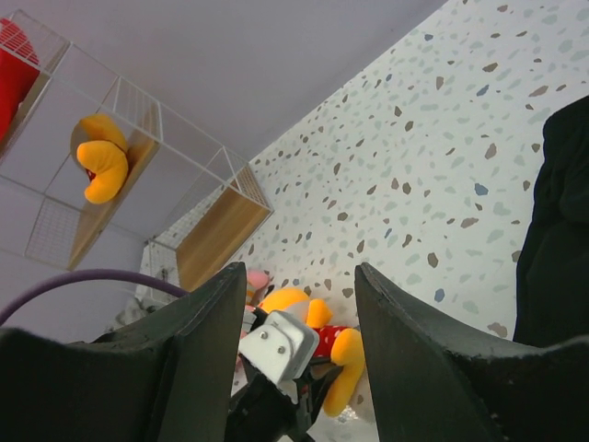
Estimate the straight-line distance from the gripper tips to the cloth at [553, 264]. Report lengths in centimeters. 25.9 cm in a straight line.
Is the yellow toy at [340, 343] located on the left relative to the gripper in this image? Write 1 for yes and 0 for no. 0
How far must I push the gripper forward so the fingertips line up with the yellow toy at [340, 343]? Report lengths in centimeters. 7.8 cm.
